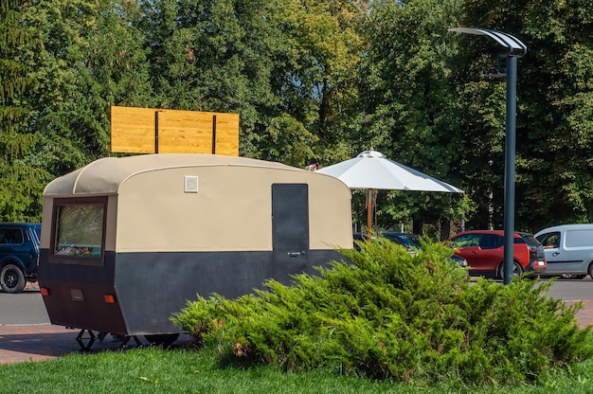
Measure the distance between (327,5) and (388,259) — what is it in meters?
49.8

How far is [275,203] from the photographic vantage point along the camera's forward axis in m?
12.5

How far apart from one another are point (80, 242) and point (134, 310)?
129cm

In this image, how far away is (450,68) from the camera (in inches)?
1774

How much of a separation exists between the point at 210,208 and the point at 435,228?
45962mm

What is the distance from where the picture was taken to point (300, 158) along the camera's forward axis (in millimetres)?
50781

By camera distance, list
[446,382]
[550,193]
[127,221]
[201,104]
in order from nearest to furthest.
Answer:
[446,382] → [127,221] → [550,193] → [201,104]

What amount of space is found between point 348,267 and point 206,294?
249 cm

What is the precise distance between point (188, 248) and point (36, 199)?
2801 centimetres

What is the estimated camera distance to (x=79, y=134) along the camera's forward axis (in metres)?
45.7

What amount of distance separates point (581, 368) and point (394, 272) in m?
1.97

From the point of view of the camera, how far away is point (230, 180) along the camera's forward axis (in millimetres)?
12281

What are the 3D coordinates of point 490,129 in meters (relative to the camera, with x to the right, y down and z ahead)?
(8.06, -2.82, 41.06)

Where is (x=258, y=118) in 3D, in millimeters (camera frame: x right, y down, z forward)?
(-1921, -3913, 49438)

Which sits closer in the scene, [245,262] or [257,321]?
[257,321]

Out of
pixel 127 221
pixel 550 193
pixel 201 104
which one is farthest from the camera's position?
pixel 201 104

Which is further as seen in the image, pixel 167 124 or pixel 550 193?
pixel 550 193

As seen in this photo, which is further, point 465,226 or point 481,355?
point 465,226

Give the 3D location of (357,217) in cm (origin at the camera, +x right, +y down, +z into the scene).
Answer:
(324, 108, 5244)

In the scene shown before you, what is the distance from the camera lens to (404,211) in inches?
1721

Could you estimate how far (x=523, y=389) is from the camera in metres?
8.44

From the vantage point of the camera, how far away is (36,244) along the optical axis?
2544 centimetres

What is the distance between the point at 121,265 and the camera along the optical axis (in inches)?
452
